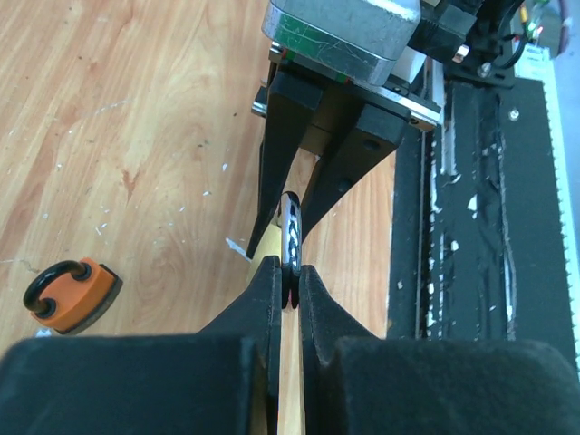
**Question:** Range to point (569, 123)? Reply in plain English.
**Answer:** I'd say 14.6 in.

**Question:** Work out which of point (304, 225) and point (168, 158) is closer to the camera. Reply in plain English.
**Answer:** Pretty sure it's point (304, 225).

**Question:** Not the pixel distance, the real one: how far is point (153, 99) from point (168, 158)? Reply in plain English.
**Answer:** Best guess: 2.2 in.

**Question:** Which object lies further away from the lens, point (123, 191) or point (53, 321)? Reply in plain English.
**Answer:** Farther: point (123, 191)

**Question:** Which of the two, point (8, 196) or point (153, 99), is further from the camera? Reply in plain English.
**Answer:** Point (153, 99) is more distant.

